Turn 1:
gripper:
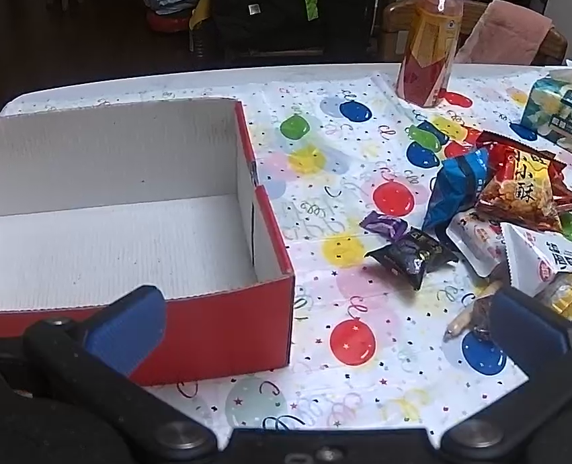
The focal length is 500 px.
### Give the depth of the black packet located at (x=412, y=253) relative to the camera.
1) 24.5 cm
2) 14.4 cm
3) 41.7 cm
3

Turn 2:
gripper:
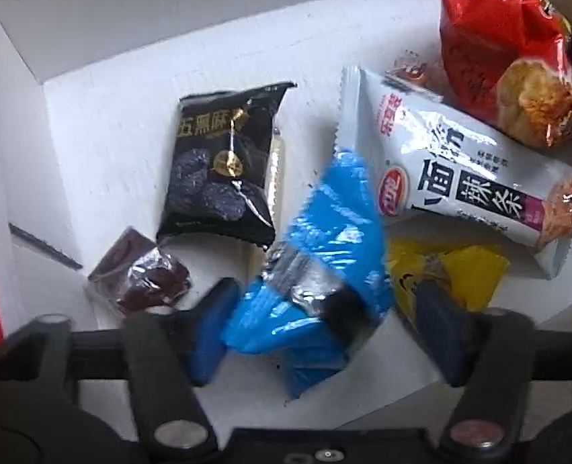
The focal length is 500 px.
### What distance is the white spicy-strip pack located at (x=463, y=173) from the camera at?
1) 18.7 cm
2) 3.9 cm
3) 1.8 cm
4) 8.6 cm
1

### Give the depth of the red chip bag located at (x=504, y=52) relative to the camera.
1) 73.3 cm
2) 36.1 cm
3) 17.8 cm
3

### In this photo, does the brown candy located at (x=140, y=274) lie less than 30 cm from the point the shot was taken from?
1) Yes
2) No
1

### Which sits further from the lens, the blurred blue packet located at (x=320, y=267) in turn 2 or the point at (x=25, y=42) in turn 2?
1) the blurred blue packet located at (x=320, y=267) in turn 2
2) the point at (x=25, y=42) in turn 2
2

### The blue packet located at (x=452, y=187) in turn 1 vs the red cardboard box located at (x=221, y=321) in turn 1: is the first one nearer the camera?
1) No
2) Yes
1

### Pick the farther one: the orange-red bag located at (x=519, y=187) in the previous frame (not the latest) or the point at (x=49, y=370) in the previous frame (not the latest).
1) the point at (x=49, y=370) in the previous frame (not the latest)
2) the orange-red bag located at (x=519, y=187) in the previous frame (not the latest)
2

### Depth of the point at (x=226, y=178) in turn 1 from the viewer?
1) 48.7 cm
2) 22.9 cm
1

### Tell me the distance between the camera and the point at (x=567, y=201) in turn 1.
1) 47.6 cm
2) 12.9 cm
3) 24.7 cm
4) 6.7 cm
1

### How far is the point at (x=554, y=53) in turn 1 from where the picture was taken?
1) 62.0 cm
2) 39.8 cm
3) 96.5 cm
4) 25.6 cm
3

